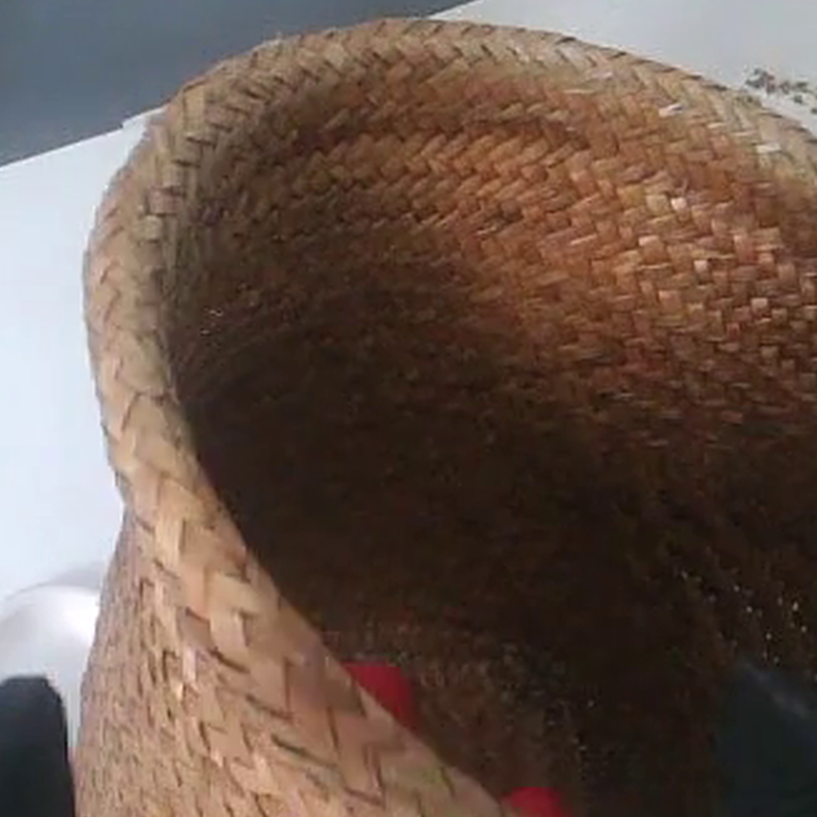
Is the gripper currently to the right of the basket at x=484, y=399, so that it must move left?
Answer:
No.
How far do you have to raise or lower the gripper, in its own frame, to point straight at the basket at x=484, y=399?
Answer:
Down: 5.7 cm.
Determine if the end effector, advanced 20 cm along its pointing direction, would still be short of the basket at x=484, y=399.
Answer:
Yes.
